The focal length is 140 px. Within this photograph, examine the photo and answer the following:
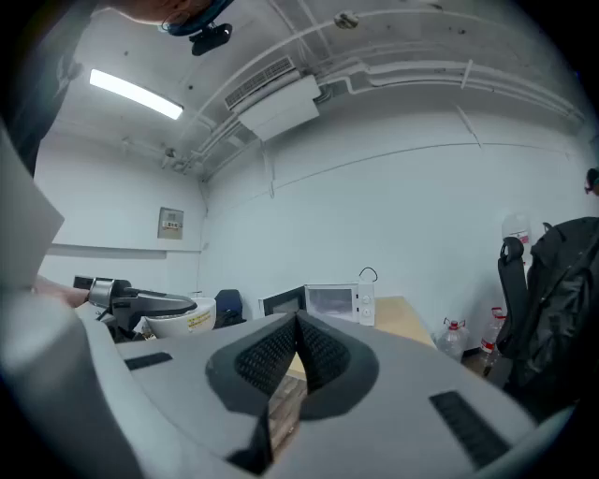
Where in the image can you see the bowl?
(174, 318)

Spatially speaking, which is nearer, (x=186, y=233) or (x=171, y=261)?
(x=171, y=261)

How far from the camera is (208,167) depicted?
227.2 centimetres

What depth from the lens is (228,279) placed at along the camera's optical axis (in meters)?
1.957

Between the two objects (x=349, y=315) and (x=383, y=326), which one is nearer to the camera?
(x=383, y=326)

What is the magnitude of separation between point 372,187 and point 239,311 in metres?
1.978

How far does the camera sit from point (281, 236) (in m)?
1.614

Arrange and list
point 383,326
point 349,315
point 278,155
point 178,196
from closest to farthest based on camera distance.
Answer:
point 383,326 → point 349,315 → point 278,155 → point 178,196

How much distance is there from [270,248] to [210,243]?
4.614 feet

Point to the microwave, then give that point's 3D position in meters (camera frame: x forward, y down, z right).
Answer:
(330, 302), at (0.845, 0.401, 0.197)

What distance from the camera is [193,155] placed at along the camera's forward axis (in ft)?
5.969

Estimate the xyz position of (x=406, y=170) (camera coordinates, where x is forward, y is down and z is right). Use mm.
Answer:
(1079, -659, 1017)

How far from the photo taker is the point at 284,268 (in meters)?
1.554

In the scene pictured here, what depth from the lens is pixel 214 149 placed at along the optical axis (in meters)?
1.860

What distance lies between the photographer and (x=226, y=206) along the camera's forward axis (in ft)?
7.096

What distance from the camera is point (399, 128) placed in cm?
110.8

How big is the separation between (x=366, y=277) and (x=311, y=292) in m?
0.598

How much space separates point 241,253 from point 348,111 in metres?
2.368

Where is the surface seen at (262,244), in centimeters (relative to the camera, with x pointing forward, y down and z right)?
(172.5, 6.1, -46.4)
